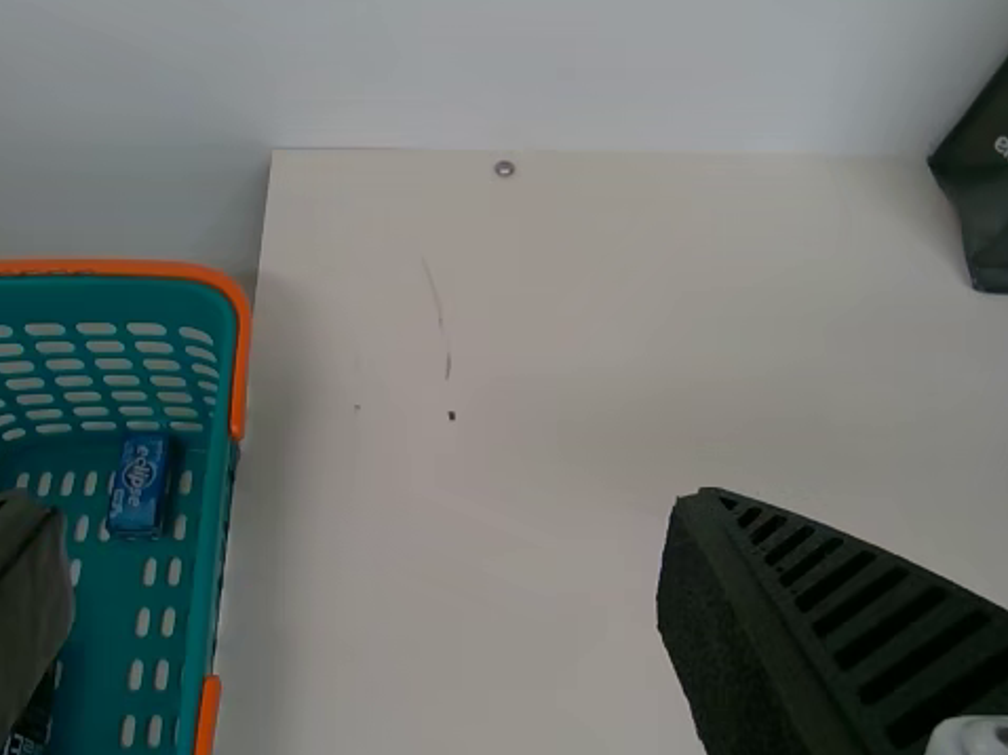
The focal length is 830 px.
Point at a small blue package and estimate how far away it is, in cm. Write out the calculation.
Position in the image: (142, 469)
Opposite edges: (133, 536), (145, 434)
Size in the image = √((145 − 133)² + (536 − 434)²) = 103 px
Real size ≈ 7.9 cm
Distance = focal length × real size / size in the image = 830 × 7.9 / 103 = 63.7 cm
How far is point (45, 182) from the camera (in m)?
0.62
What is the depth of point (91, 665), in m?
0.57
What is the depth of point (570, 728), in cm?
42.0
